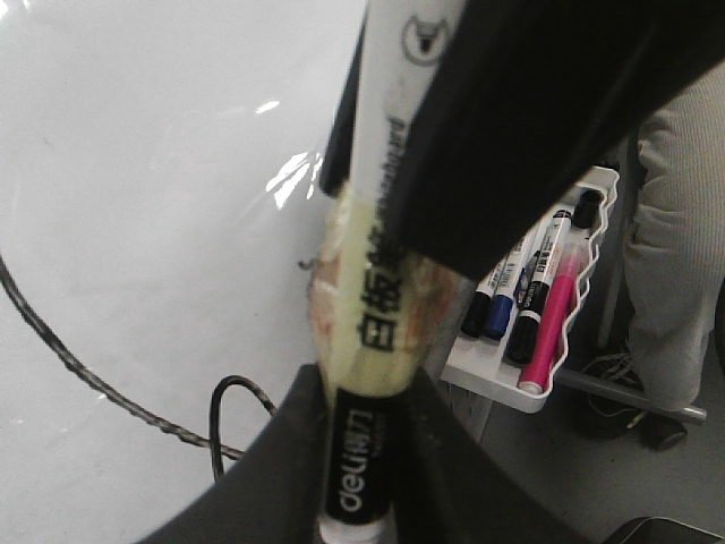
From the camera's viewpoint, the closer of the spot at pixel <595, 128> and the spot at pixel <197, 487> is the spot at pixel <595, 128>.
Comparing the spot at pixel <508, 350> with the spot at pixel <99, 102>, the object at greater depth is the spot at pixel <508, 350>.
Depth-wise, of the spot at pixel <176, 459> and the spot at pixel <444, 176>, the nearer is the spot at pixel <444, 176>.
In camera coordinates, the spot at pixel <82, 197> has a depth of 17.5 cm.
